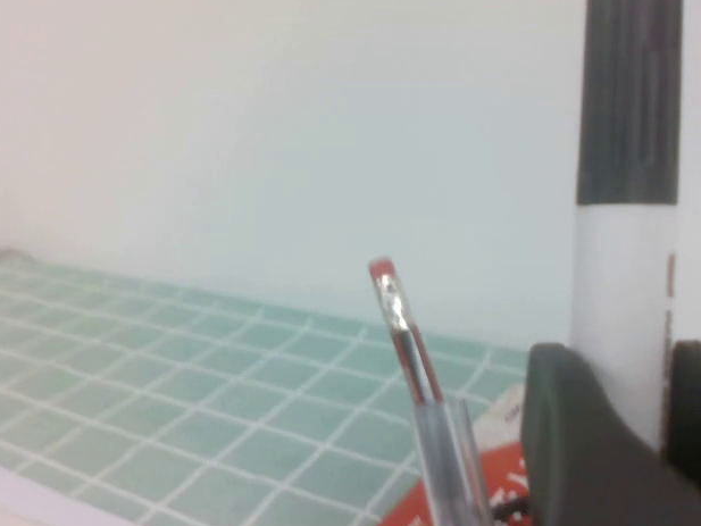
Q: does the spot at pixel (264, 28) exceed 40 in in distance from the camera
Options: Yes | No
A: No
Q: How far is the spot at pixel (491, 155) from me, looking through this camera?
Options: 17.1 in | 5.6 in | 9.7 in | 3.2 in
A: 17.1 in
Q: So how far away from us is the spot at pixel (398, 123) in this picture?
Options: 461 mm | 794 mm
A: 461 mm
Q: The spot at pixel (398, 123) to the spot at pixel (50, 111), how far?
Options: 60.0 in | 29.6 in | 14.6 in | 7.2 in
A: 14.6 in
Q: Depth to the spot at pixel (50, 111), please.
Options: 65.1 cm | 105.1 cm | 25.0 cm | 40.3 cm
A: 65.1 cm
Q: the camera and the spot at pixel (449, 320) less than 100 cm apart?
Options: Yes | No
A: Yes
